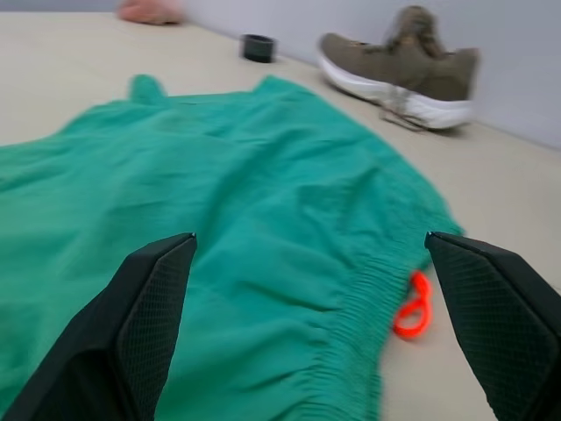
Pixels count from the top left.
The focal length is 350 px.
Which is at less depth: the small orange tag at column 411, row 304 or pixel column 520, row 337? pixel column 520, row 337
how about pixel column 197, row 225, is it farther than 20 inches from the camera No
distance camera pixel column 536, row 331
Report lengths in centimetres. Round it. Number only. 6
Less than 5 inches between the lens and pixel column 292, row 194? No
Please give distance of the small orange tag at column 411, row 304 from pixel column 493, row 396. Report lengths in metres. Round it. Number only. 0.14
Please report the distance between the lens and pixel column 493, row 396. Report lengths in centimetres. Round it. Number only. 7
